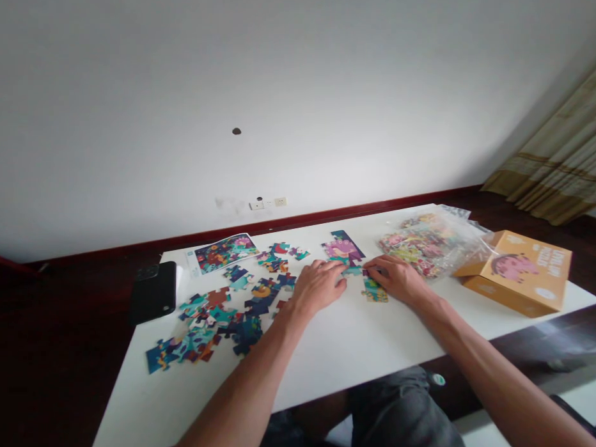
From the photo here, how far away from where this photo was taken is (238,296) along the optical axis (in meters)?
0.440

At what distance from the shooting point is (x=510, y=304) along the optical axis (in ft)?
1.201

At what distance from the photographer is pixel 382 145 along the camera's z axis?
132.0 cm

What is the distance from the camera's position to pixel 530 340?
82.7 cm

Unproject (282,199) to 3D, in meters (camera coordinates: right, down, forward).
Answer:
(-0.113, -0.229, 1.449)

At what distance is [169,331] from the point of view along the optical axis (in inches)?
15.53

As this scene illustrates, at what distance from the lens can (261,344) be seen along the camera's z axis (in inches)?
12.38

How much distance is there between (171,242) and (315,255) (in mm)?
1477

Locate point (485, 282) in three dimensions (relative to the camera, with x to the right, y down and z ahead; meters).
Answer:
(0.371, 0.155, 0.379)

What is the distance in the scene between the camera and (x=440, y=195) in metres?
2.056

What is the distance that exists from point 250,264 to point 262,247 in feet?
0.237

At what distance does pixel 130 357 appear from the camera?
0.365m

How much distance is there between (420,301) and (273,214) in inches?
51.46

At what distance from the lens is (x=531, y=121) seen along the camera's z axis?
1289 mm

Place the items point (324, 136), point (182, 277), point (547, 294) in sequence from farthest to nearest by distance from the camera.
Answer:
point (324, 136), point (182, 277), point (547, 294)

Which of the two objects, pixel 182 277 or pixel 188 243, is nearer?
pixel 182 277

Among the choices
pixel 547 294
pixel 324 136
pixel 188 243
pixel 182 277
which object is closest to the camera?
pixel 547 294

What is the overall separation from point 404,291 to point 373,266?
0.092 m

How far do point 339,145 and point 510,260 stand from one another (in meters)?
1.127

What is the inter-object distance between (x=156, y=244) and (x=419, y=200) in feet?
8.034

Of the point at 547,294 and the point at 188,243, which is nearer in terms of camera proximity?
the point at 547,294

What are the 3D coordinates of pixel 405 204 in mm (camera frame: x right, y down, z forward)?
(1088, -258, 1957)

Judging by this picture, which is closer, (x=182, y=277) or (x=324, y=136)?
(x=182, y=277)
